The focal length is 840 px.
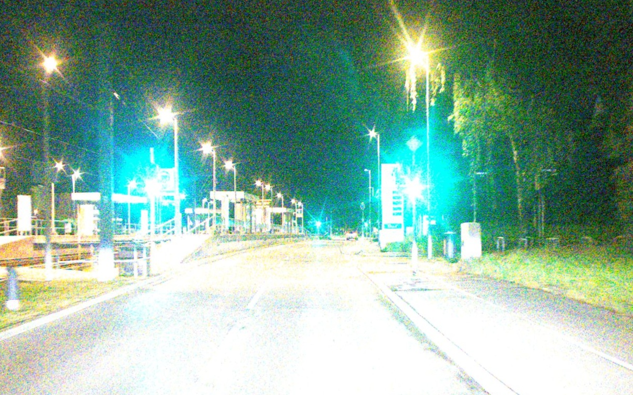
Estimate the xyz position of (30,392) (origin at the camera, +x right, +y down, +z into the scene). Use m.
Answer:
(-2.49, 1.62, 7.30)

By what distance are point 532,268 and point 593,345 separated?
8.78m

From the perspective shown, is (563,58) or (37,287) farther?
(563,58)

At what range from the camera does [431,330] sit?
11833mm

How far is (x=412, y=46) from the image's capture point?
35.9 meters

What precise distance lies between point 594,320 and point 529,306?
199cm

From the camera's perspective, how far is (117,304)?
15.0m

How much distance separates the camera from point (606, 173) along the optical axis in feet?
171

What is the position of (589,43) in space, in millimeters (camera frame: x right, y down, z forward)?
(10609, -5706, 32895)

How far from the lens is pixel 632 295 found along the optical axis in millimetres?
12818

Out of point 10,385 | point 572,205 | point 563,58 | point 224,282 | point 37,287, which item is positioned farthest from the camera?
point 572,205

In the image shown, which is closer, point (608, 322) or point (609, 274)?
point (608, 322)

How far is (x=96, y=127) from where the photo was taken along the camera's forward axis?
19.5 metres

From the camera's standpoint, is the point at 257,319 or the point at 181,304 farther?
the point at 181,304

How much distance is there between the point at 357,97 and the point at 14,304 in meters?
37.5

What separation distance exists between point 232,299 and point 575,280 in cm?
659

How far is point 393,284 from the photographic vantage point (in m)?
20.0

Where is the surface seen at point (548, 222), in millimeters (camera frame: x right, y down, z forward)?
(14407, 1491, 52239)

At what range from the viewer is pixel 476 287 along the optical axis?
17904mm

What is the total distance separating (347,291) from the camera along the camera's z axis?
732 inches

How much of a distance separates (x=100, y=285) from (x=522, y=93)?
23.7 meters

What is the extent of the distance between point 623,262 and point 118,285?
33.2 feet

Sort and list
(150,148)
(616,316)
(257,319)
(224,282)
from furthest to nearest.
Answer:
(150,148), (224,282), (257,319), (616,316)
